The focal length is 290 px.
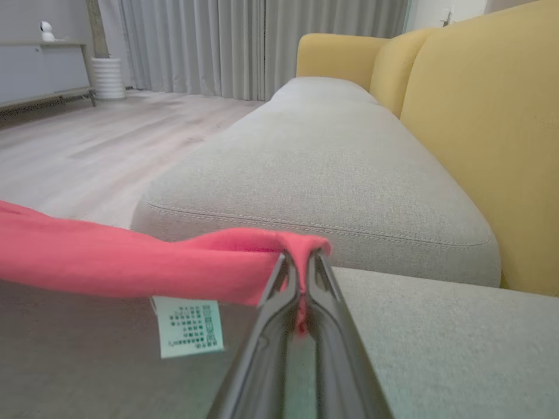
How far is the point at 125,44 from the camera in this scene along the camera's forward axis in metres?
3.472

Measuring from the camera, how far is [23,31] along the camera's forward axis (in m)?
2.303

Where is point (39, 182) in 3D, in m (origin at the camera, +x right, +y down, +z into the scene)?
(-1.007, -0.113, 1.253)

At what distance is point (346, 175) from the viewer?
18.01 inches

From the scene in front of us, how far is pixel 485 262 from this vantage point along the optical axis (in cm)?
36.2

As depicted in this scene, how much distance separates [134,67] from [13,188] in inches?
115.29

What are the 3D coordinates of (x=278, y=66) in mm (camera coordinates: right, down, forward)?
(-4, -1572, 3269)

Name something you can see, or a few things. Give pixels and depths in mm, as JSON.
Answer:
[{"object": "sofa", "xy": [333, 146], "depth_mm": 574}]

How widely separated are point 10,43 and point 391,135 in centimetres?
243.1

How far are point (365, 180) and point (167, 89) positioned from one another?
3.757m

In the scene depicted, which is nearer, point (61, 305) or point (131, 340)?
point (131, 340)

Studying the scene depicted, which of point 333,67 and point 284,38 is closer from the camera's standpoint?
point 333,67

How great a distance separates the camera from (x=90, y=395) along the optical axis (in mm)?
132

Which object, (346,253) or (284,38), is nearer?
(346,253)

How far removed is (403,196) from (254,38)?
334.3 centimetres

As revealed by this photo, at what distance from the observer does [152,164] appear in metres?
1.473

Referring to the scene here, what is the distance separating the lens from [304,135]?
63.3 cm

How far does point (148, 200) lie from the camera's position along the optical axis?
430 millimetres
